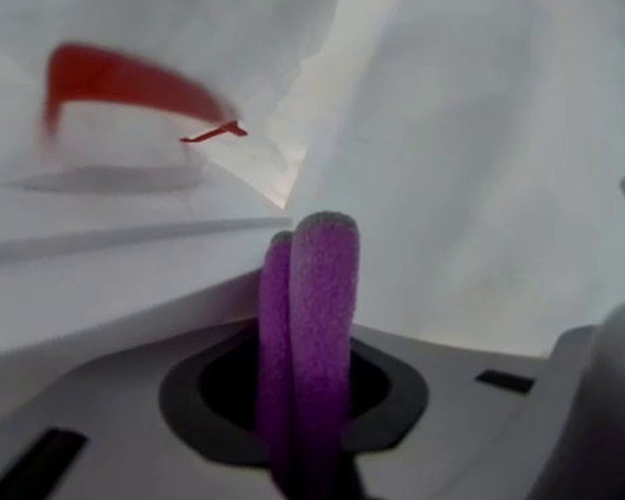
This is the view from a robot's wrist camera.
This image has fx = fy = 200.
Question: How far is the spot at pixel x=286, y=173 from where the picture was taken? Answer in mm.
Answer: Roughly 438 mm

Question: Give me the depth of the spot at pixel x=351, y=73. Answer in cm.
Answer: Roughly 32.2 cm

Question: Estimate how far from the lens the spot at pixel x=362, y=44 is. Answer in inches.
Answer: Roughly 11.5 in

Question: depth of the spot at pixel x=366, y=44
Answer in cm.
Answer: Roughly 29.0 cm

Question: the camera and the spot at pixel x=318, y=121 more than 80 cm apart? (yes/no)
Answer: No

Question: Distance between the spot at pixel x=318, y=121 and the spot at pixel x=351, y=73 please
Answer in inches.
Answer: Roughly 5.0 in

